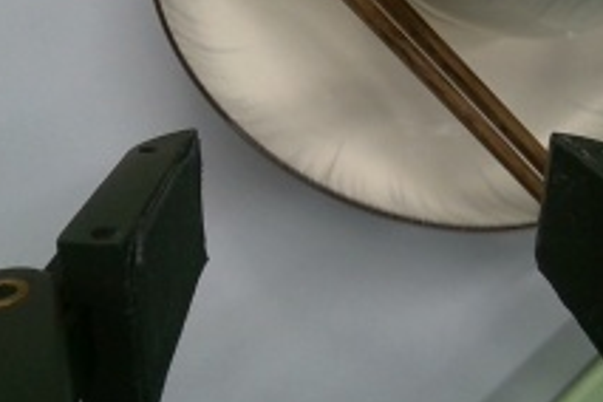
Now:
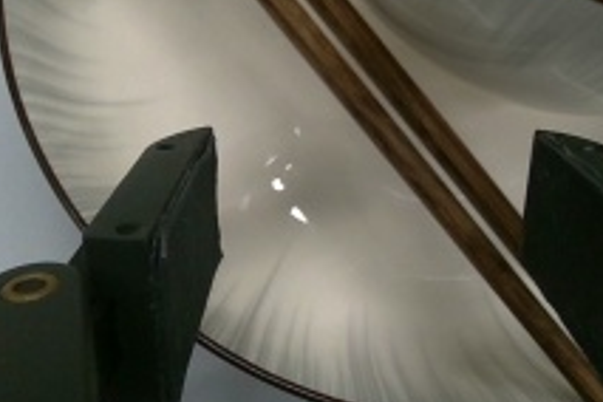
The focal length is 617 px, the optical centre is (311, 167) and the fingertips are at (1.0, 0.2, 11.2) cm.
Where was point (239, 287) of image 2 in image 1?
[317, 159]
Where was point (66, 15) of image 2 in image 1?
out of view
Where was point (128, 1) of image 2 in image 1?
out of view
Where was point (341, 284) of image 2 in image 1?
[381, 159]
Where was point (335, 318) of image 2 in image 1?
[380, 180]
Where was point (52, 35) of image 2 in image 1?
[180, 5]
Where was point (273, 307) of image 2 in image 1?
[339, 174]
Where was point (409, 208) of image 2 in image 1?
[422, 101]
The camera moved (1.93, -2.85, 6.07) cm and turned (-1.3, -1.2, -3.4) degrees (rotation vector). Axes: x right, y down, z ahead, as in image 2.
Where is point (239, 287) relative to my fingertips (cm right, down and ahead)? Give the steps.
Same point in image 1: (317, 159)
Lens distortion: small
Corrected for the turn = (317, 159) rotated by (1.3, 1.2, 3.4) degrees = (331, 146)
Parallax in y = 146 - 287 = -141 px
Pixels from centre = 146 - 167 = -21 px
Depth = (focal length * move down - pixels from centre * move ahead) / parallax = (617 * (-2.85) - (-21) * 6.07) / (-141) = (-1758.45 - (-127.47)) / (-141) = -1630.98 / (-141) = 11.6 cm
Right of the camera = (x - centre x) * depth / focal length = (239 - 311) * 11.6 / 617 = -1.4 cm
Down from the camera = (y - centre y) * depth / focal length = (287 - 167) * 11.6 / 617 = 2.3 cm
From the fingertips = (right, down, depth) - fingertips = (-1.4, 2.3, 11.6) - (1.0, 0.2, 11.2) = (-2.4, 2.1, 0.4) cm
Between the fingers? no
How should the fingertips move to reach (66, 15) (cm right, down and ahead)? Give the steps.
Same point in image 1: out of view, so can't triangulate
Estimated depth ≈ 12.6 cm
Right of the camera = (x - centre x) * depth / focal length = (66 - 311) * 12.6 / 617 = -5.0 cm
Down from the camera = (y - centre y) * depth / focal length = (15 - 167) * 12.6 / 617 = -3.1 cm
From the fingertips = (right, down, depth) - fingertips = (-5.0, -3.1, 12.6) - (1.0, 0.2, 11.2) = (-6.0, -3.3, 1.4) cm
Between the fingers? no
